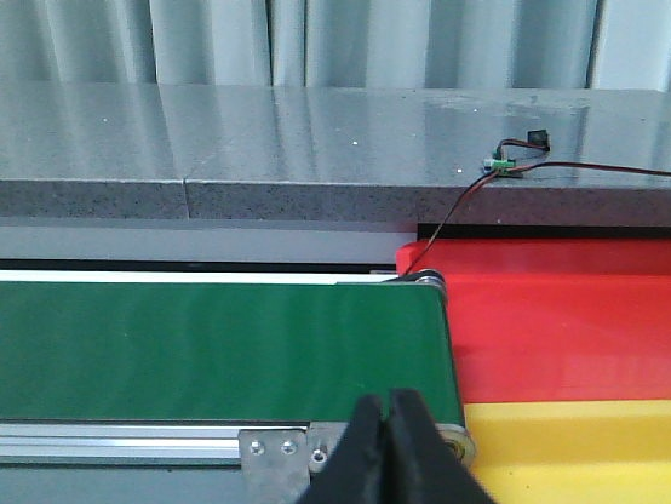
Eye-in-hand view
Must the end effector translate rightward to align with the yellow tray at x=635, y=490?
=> yep
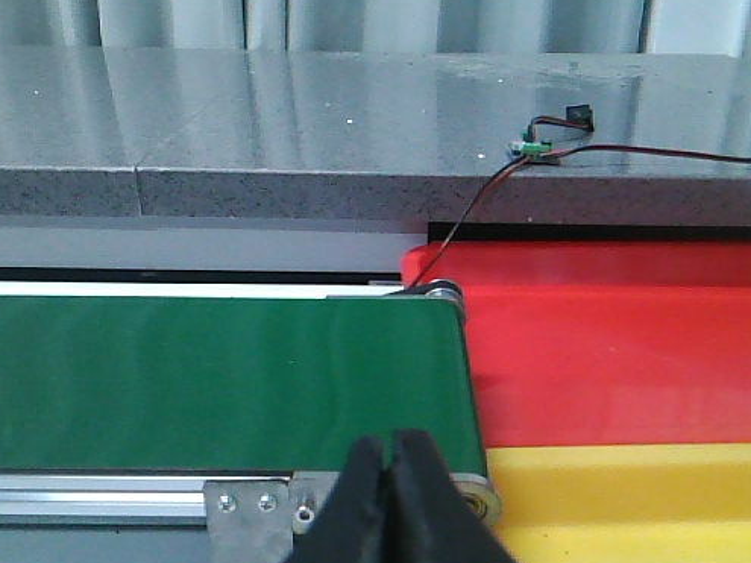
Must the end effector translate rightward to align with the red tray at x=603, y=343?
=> yep
